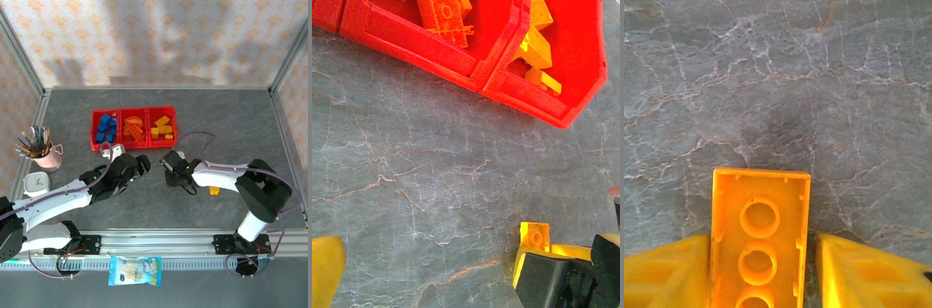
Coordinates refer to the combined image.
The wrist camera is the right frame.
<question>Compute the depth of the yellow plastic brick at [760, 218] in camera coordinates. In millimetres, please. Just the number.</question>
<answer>87</answer>
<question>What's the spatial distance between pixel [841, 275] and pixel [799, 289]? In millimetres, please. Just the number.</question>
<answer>27</answer>
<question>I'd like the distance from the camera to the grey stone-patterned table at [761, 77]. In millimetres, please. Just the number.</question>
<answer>94</answer>
